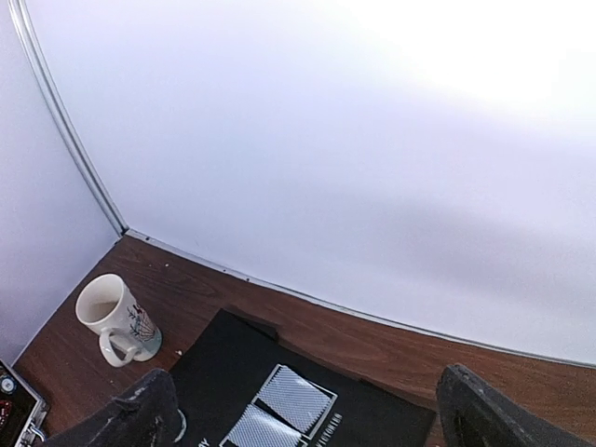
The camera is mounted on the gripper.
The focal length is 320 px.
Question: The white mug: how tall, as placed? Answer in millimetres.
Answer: It's 138 millimeters tall.

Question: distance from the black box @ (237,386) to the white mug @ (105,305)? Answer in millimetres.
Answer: Somewhere around 245 millimeters.

